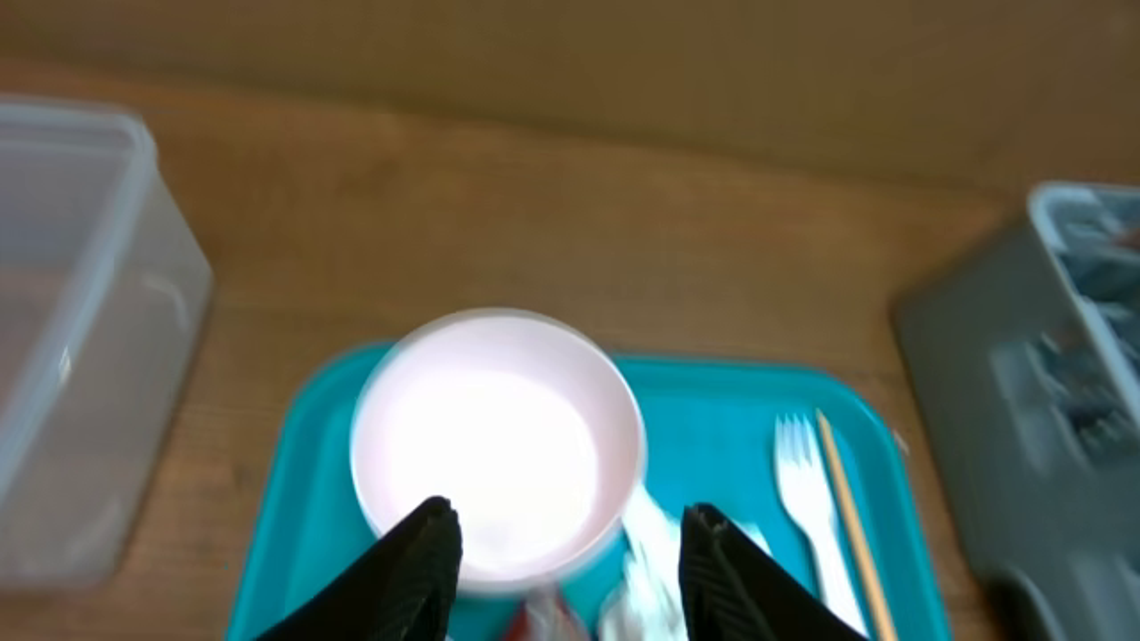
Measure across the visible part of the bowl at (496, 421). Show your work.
Actual size ≈ 12.1 cm
Opposite edges: (378, 366), (618, 528)
Apparent size = √((618 - 378)² + (528 - 366)²) = 290 px
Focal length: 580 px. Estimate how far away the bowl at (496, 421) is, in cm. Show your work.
Depth = focal length · actual size / apparent size = 580 · 12.1 / 290 = 24.2 cm
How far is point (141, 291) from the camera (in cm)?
23.9
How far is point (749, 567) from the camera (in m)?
0.069
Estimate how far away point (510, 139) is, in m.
0.403
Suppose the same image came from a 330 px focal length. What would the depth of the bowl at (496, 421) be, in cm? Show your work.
Depth = focal length · actual size / apparent size = 330 · 12.1 / 290 = 13.8 cm
